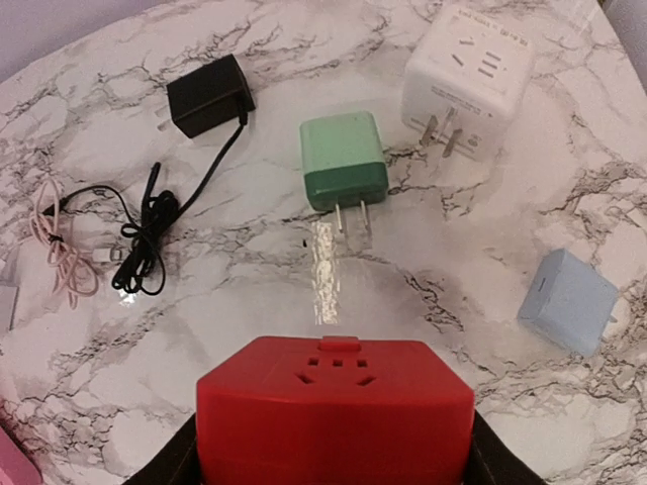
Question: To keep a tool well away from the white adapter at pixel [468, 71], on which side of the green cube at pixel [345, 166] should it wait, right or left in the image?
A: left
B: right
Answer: A

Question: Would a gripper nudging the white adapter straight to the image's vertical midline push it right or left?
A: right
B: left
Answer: B

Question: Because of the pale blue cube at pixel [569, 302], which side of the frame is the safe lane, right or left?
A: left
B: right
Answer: A

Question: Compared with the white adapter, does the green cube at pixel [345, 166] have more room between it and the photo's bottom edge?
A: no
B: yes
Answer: A

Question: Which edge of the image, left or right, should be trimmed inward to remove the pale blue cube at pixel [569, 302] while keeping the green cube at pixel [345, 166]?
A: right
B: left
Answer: A

